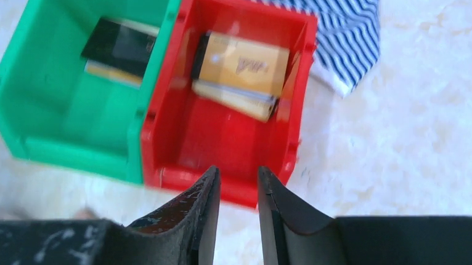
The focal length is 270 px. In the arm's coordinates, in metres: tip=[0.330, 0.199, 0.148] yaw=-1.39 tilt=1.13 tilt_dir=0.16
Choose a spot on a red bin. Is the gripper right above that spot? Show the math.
Red bin: at (199, 135)
Spot straight below the gripper: (236, 183)
Offset right in the picture ≈ -0.038 m
Offset up in the picture ≈ 0.054 m
Picture right, in the arm's axes = (cos(yaw), sin(yaw)) = (cos(-1.39), sin(-1.39)) = (0.180, -0.984)
Picture up, in the arm's axes = (-sin(yaw), cos(yaw)) = (0.984, 0.180)
Move = offset right × picture right + offset up × picture up = -0.038 × (0.180, -0.984) + 0.054 × (0.984, 0.180) = (0.046, 0.047) m
Target = tip + move = (0.330, 0.199) + (0.046, 0.047) = (0.376, 0.246) m
Length of the move = √(0.046² + 0.047²) = 0.066 m
Lined up (within 0.02 m)? 0.066 ≥ 0.02, so no
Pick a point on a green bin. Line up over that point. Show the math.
Green bin: at (67, 114)
Spot straight below the gripper: (236, 183)
Offset right in the picture ≈ -0.178 m
Offset up in the picture ≈ 0.073 m
Picture right, in the arm's axes = (cos(yaw), sin(yaw)) = (cos(-1.39), sin(-1.39)) = (0.180, -0.984)
Picture up, in the arm's axes = (-sin(yaw), cos(yaw)) = (0.984, 0.180)
Move = offset right × picture right + offset up × picture up = -0.178 × (0.180, -0.984) + 0.073 × (0.984, 0.180) = (0.040, 0.188) m
Target = tip + move = (0.330, 0.199) + (0.040, 0.188) = (0.370, 0.387) m
Length of the move = √(0.040² + 0.188²) = 0.192 m
Lined up before moving (within 0.02 m)? 0.192 ≥ 0.02, so no
